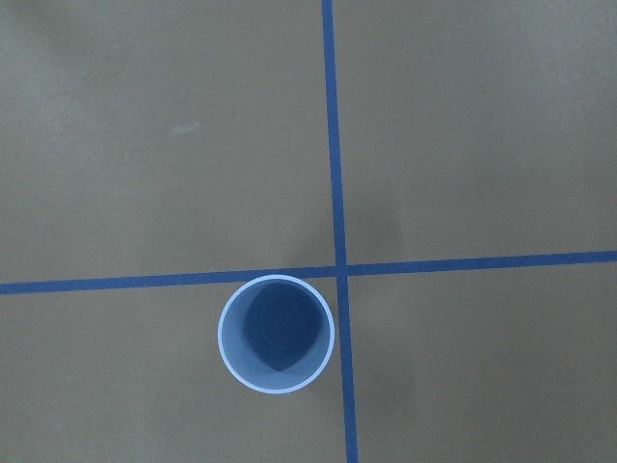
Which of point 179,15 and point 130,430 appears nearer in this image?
point 130,430

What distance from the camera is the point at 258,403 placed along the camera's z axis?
1.337 feet

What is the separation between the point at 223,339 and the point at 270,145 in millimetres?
200

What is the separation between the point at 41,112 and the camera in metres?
0.441

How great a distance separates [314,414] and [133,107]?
1.109 ft

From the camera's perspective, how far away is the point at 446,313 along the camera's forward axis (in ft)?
1.342

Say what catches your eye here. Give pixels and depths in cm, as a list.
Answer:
- blue cup (275, 334): 40.9 cm

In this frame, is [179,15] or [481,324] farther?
[179,15]

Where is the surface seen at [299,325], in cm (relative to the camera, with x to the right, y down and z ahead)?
(-0.9, 8.4, 41.0)

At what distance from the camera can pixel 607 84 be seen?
0.424 metres

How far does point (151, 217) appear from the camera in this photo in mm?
427

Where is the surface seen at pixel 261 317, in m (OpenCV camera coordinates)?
(-0.043, 0.076, 0.409)

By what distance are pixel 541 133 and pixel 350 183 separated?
186 mm

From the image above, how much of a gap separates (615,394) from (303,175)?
34.4cm

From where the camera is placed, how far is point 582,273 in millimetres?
408

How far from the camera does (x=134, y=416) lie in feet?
1.345

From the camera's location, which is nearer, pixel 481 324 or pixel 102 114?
pixel 481 324

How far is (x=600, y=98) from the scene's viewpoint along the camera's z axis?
423 mm
